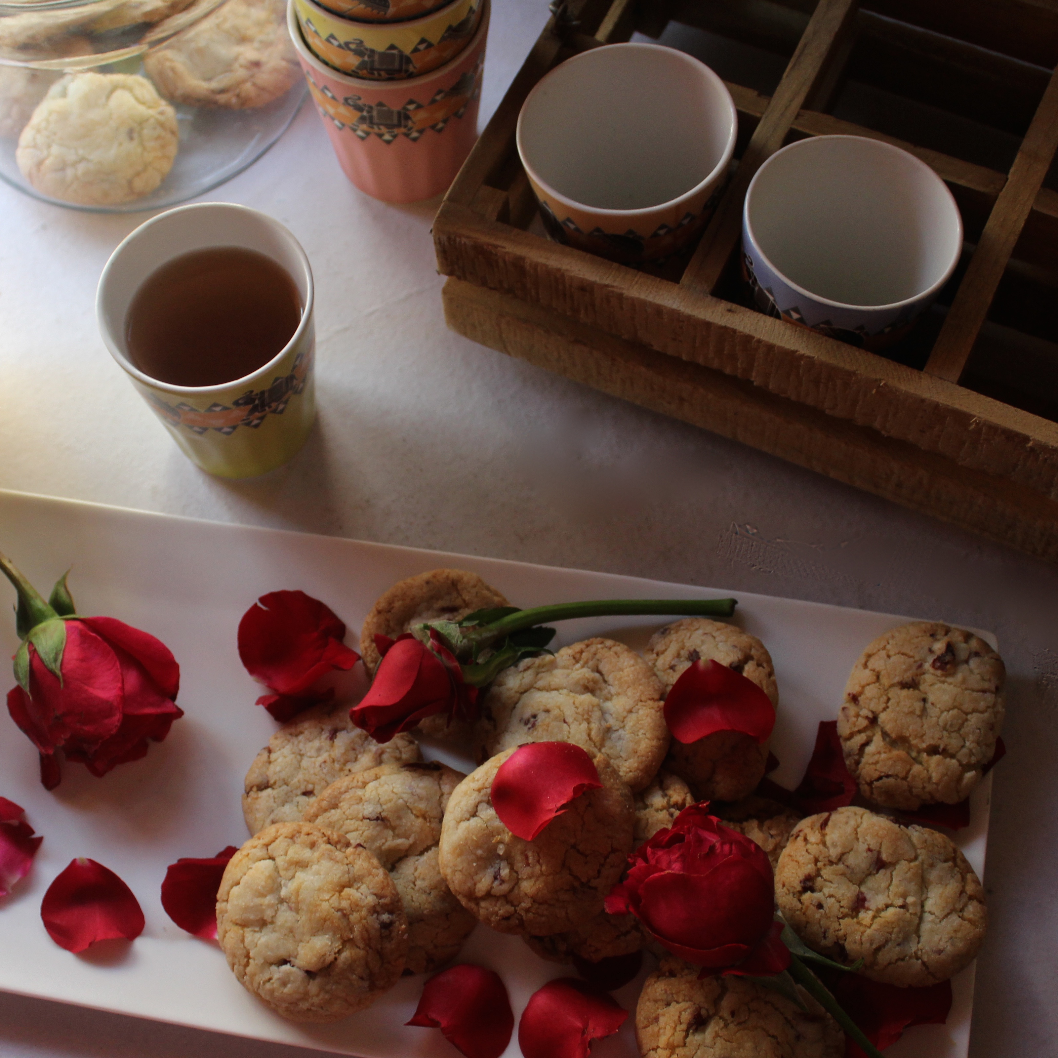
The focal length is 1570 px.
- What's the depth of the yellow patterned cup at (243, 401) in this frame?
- 501 millimetres
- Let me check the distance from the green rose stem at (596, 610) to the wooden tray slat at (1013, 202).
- 180 millimetres
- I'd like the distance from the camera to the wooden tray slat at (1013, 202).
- 485 millimetres
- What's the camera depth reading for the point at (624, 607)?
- 505 millimetres
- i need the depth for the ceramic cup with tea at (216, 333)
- 526 millimetres
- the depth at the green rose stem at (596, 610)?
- 503 millimetres
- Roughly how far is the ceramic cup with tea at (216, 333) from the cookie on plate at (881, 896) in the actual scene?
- 278 millimetres
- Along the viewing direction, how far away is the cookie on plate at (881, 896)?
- 462 millimetres
